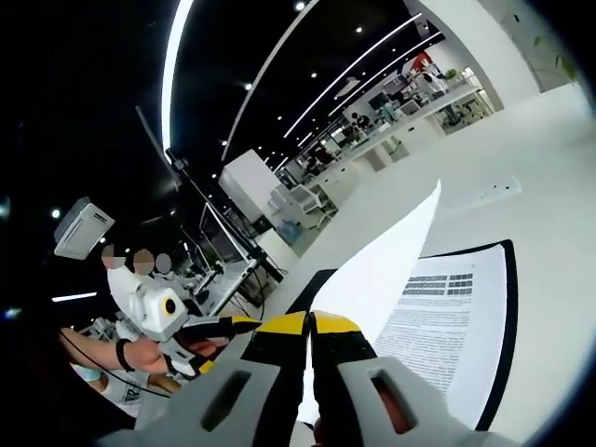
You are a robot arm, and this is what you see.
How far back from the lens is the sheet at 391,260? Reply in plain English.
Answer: I'd estimate 0.14 m.
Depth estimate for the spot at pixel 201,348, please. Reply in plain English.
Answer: Estimated at 0.24 m.
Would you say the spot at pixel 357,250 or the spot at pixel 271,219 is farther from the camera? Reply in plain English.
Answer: That's the spot at pixel 271,219.
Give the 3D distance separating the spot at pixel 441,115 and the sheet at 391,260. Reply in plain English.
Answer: Looks like 4.58 m.
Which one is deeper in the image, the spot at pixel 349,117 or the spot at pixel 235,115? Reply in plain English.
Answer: The spot at pixel 349,117 sits farther back.
